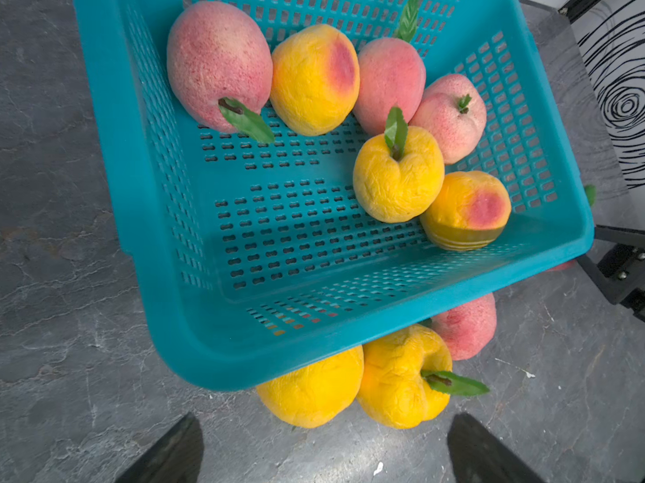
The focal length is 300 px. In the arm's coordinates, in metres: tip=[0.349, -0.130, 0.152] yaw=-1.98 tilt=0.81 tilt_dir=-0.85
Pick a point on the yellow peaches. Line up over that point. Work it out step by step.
Yellow peaches: at (312, 394)
Going straight down, the gripper lands at: (258, 384)
Error right in the image ≈ 0.028 m
Error up in the image ≈ -0.004 m
Image right, in the arm's axes = (cos(yaw), sin(yaw)) = (cos(-1.98), sin(-1.98)) = (-0.398, -0.917)
Image up, in the arm's axes = (-sin(yaw), cos(yaw)) = (0.917, -0.398)
Move = error right * image right + error up * image up = 0.028 * (-0.398, -0.917) + (-0.004) * (0.917, -0.398) = (-0.015, -0.024) m
Goal = tip + move = (0.349, -0.130) + (-0.015, -0.024) = (0.334, -0.154) m
Distance to move = sqrt((-0.015)^2 + (-0.024)^2) = 0.028 m
Already lined up (within 0.02 m)? 0.028 >= 0.02, so no
